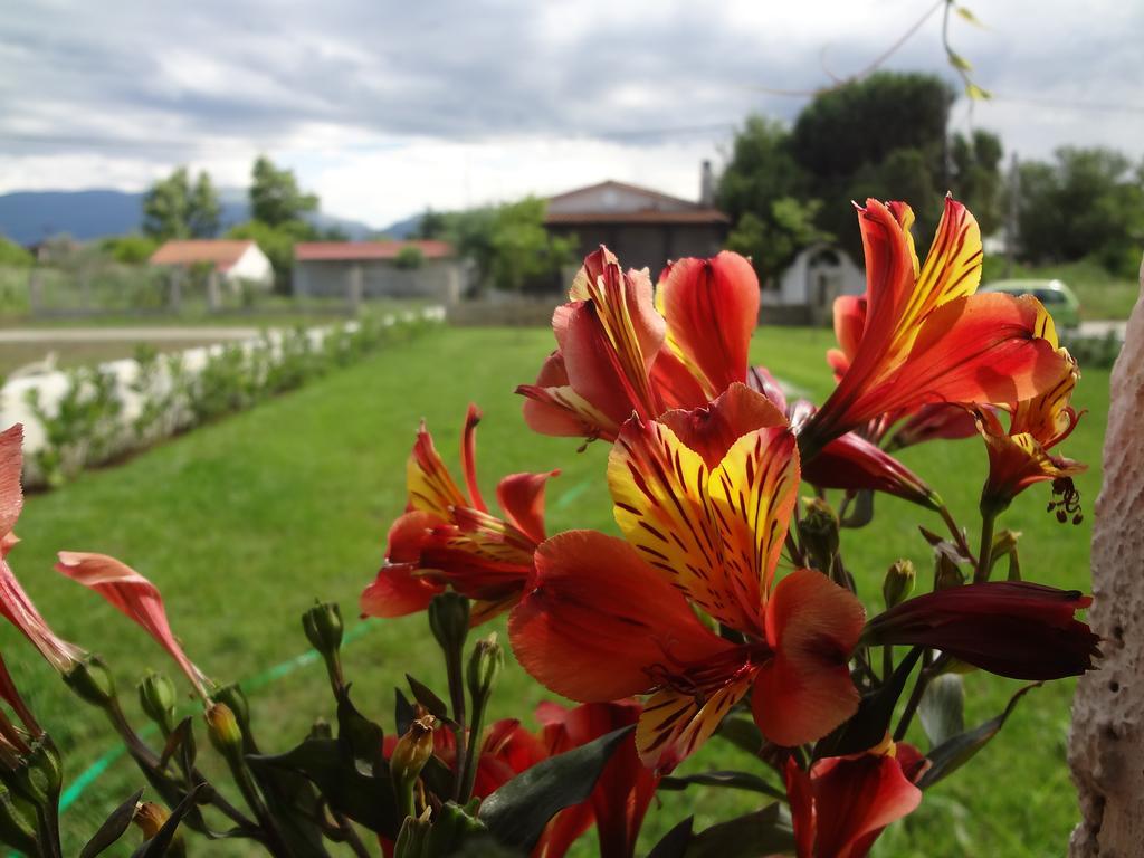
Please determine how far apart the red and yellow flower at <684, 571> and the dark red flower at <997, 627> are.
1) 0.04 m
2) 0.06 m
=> 2
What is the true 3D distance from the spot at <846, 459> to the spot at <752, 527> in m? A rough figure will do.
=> 0.02 m
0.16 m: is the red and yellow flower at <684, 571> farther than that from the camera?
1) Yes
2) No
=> 1
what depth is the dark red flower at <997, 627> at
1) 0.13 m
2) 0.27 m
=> 2
